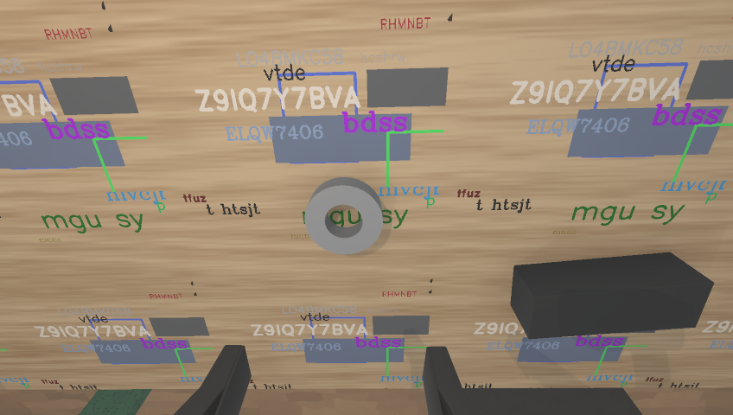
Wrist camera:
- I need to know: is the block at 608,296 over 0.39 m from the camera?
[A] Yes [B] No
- [B]
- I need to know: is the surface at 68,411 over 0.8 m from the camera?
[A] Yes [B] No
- [A]
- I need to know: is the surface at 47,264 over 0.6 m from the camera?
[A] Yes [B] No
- [B]
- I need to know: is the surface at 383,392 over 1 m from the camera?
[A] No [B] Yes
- [B]
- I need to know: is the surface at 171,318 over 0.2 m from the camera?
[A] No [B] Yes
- [B]
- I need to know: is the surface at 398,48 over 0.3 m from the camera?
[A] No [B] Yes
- [A]
